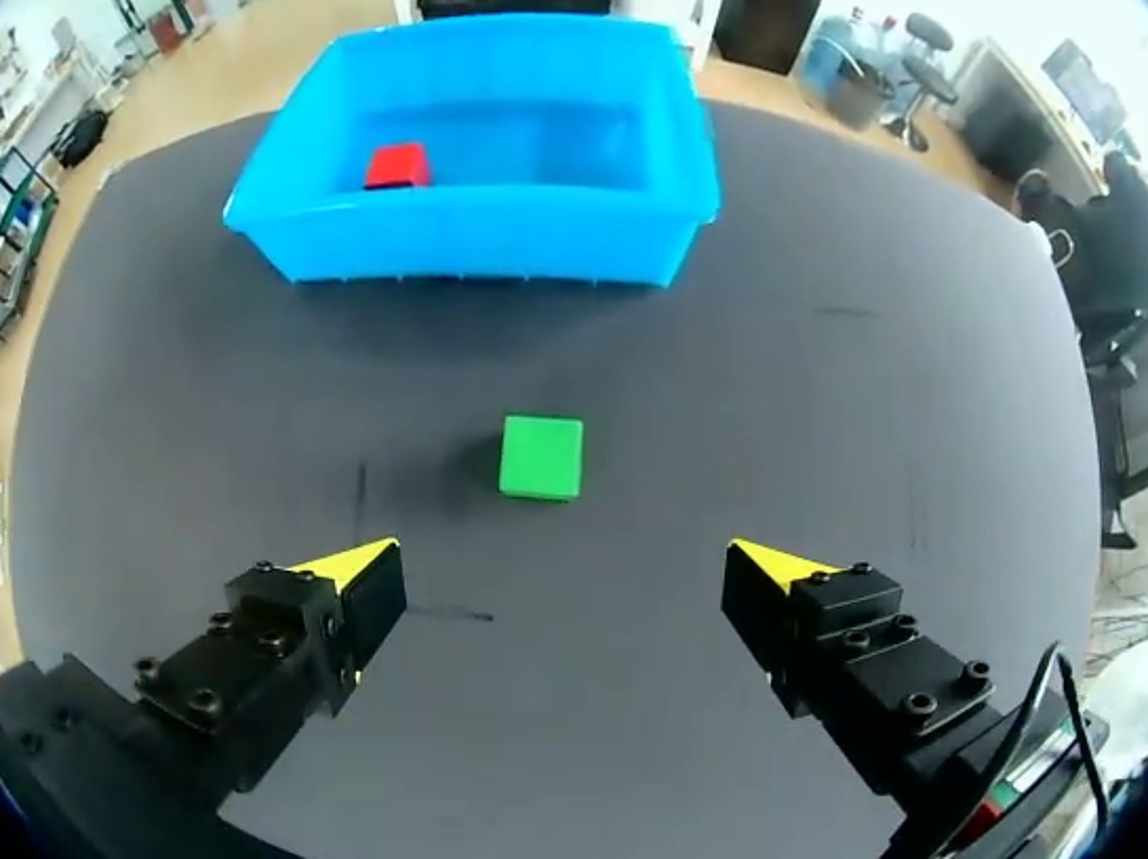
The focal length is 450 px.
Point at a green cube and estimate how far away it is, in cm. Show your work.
Location: (542, 455)
Endpoints: (538, 500), (543, 418)
Size in the image = √((543 − 538)² + (500 − 418)²) = 82 px
Actual size ≈ 3.2 cm
Distance = focal length × actual size / size in the image = 450 × 3.2 / 82 = 17.6 cm
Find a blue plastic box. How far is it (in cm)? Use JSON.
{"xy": [479, 251], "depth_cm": 19.7}
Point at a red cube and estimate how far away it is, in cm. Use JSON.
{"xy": [397, 165], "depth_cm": 20.7}
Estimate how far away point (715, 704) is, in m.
0.167
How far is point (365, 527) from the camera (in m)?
0.183
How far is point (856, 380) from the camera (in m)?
0.219
